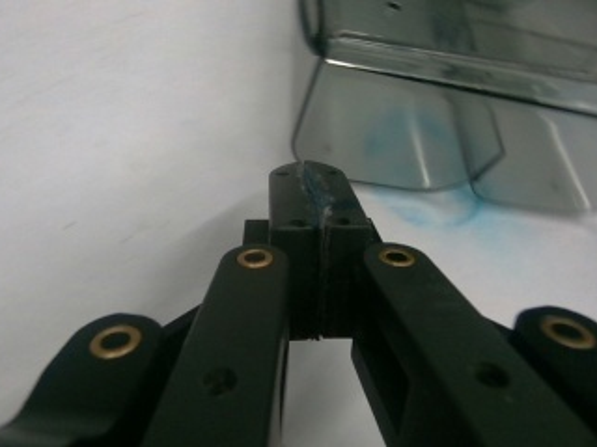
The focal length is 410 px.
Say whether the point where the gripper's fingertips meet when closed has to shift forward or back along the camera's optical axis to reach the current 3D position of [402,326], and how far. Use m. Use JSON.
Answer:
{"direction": "back", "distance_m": 0.047}

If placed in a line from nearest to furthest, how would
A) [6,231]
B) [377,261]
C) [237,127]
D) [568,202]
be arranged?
1. [377,261]
2. [6,231]
3. [237,127]
4. [568,202]

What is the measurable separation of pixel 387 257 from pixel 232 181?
0.062m

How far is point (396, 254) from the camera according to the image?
7.9cm

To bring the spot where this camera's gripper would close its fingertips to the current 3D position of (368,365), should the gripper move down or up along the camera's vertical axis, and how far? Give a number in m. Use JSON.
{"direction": "down", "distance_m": 0.032}

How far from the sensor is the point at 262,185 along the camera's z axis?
12.6 cm

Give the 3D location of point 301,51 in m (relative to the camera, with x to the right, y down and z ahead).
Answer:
(0.001, -0.068, 0.160)

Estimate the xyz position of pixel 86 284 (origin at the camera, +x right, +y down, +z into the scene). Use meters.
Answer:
(-0.053, 0.015, 0.099)

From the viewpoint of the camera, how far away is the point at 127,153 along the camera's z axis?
0.391ft

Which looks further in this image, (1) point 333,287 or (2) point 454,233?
(2) point 454,233

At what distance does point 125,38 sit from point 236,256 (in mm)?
108

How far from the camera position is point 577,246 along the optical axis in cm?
14.8

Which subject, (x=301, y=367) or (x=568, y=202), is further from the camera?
(x=568, y=202)

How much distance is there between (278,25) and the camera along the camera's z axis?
16.4cm

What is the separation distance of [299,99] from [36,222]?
3.67 inches

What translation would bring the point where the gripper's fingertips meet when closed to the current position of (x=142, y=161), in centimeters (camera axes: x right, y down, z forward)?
(-4.7, -1.4, 1.2)

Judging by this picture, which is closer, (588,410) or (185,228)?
(588,410)

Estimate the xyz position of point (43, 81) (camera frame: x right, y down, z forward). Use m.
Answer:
(-0.080, -0.045, 0.124)

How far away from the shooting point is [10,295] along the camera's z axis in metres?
0.093

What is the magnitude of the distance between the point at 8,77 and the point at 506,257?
170 mm

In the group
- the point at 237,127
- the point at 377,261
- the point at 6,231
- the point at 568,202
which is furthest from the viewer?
the point at 568,202

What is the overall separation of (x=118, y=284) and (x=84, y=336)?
4.3 cm

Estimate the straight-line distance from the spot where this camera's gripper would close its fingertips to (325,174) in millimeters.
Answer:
11

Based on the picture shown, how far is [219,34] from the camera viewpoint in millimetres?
153

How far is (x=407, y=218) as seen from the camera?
5.28 inches

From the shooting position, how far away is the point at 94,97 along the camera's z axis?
0.126 m

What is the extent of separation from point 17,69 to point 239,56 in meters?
0.073
